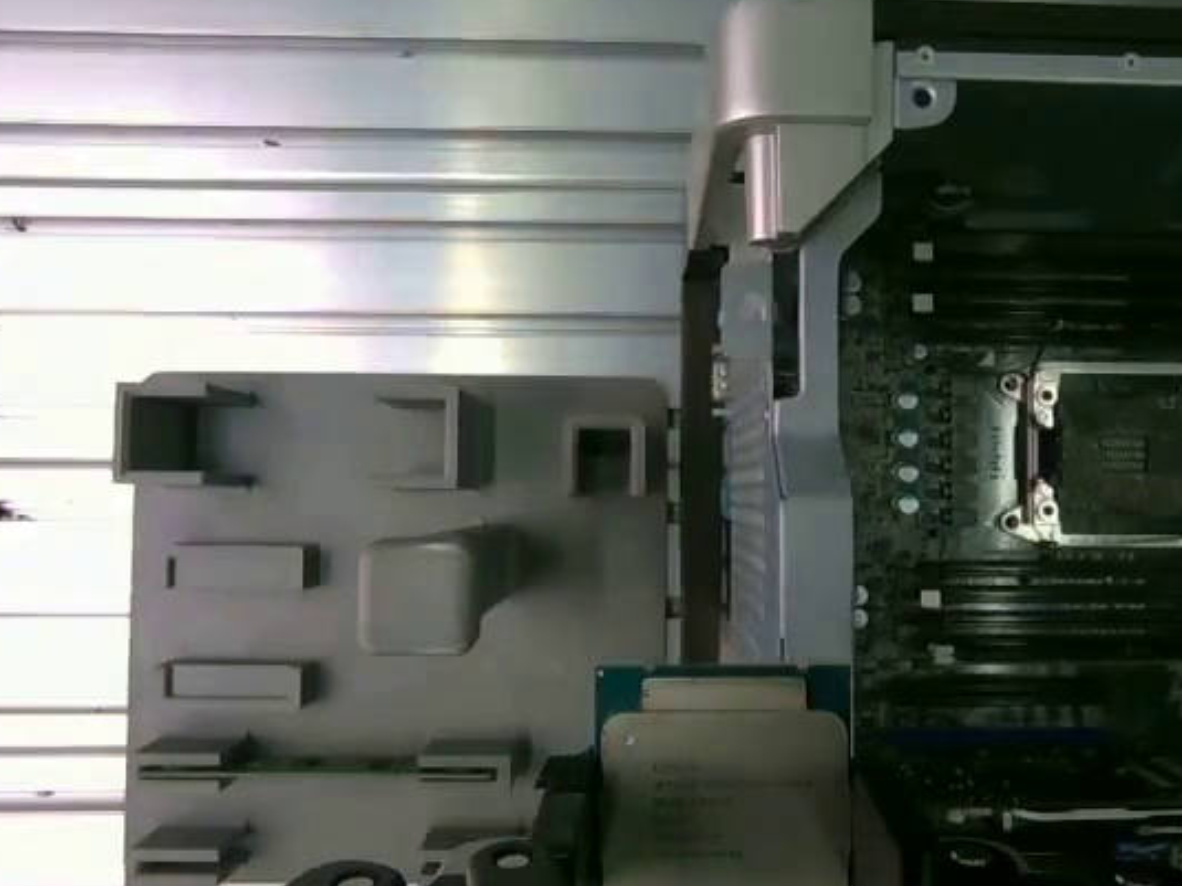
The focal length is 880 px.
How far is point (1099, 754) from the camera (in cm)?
33.3
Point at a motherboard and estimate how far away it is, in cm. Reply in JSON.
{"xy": [1112, 438], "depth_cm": 35.6}
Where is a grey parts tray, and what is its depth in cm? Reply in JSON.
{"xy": [392, 571], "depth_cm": 22.1}
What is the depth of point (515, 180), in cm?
37.1
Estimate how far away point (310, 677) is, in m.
0.35
